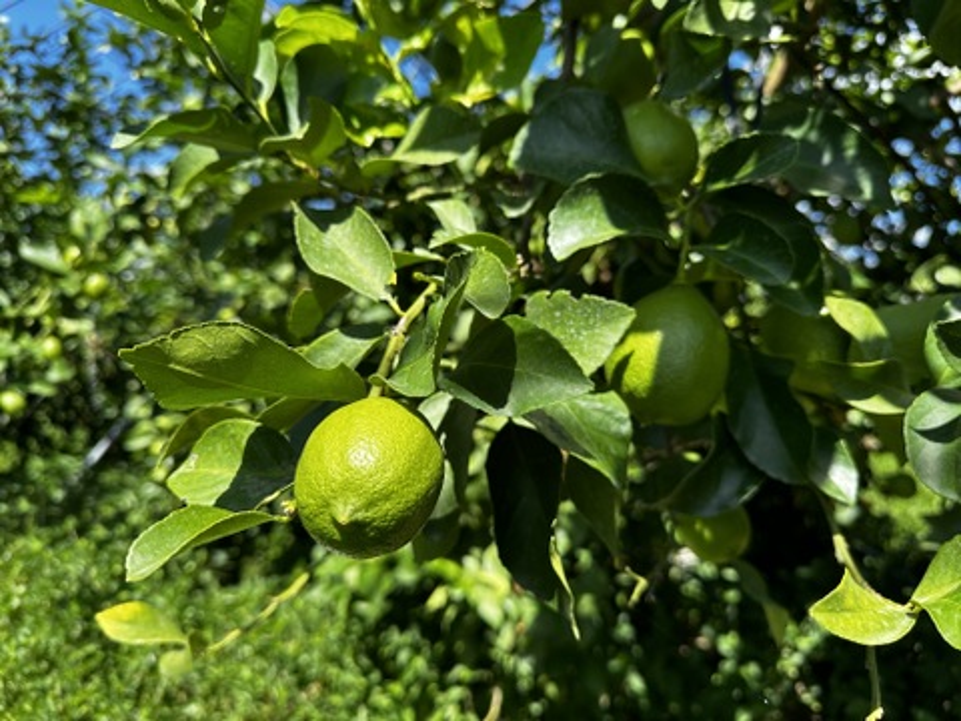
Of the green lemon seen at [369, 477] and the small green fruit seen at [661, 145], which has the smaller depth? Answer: The green lemon.
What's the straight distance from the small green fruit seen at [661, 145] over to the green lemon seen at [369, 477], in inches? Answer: About 10.6 inches.
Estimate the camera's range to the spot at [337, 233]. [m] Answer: About 0.687 metres.
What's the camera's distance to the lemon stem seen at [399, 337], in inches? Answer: About 24.8 inches.
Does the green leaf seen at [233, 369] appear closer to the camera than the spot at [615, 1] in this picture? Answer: Yes.
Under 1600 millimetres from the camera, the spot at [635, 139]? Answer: Yes.
